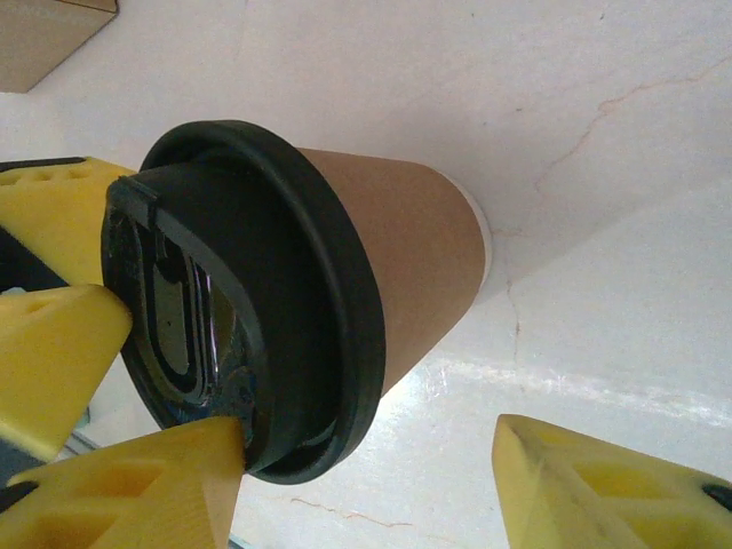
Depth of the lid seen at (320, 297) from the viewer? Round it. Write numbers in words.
eight centimetres
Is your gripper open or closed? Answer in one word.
Open
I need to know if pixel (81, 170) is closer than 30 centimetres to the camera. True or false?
true
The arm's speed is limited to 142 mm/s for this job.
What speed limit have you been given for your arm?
My arm's speed limit is 142 mm/s.
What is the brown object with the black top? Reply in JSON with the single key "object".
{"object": "disposable coffee cup"}
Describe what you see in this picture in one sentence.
A brown disposable cup with a black lid is on a pale, veined surface, with yellow gripper fingers around the edges of the view and part of a brown box in a corner.
